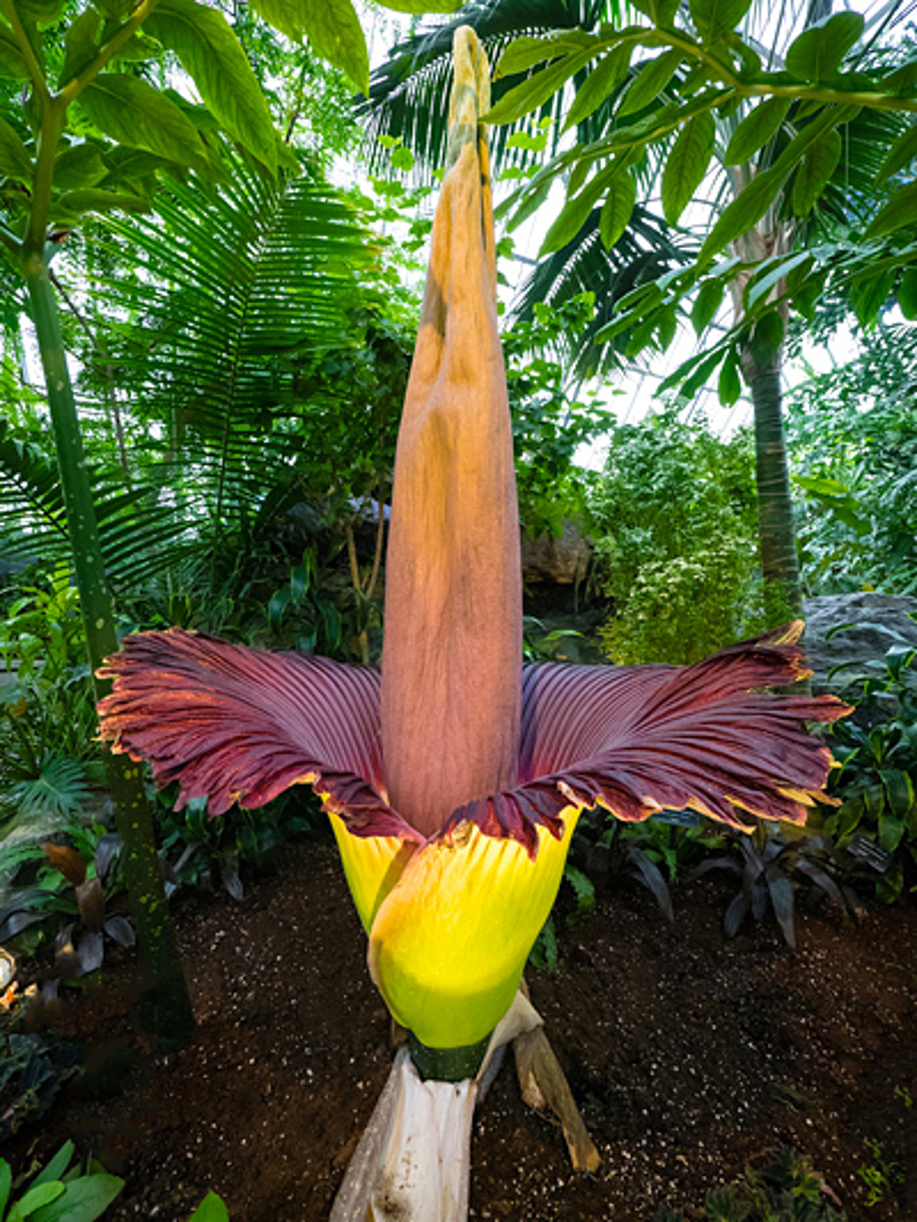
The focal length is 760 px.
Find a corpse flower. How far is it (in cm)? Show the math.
Position in the image: (459, 688)
Edge pixels: (459, 37), (468, 1074)
Span in the image = √((468 - 459)² + (1074 - 37)²) = 1037 px
Actual span ≈ 157.5 cm
Distance from the camera = focal length · actual span / span in the image = 760 · 157.5 / 1037 = 115.4 cm
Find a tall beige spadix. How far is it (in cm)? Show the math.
Position in the image: (452, 510)
Edge pixels: (439, 826), (466, 28)
Span in the image = √((466 - 439)² + (826 - 28)²) = 798 px
Actual span ≈ 124.4 cm
Distance from the camera = focal length · actual span / span in the image = 760 · 124.4 / 798 = 118.5 cm
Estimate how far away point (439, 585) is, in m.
1.19
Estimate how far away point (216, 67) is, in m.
1.43
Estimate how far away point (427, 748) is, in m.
1.22
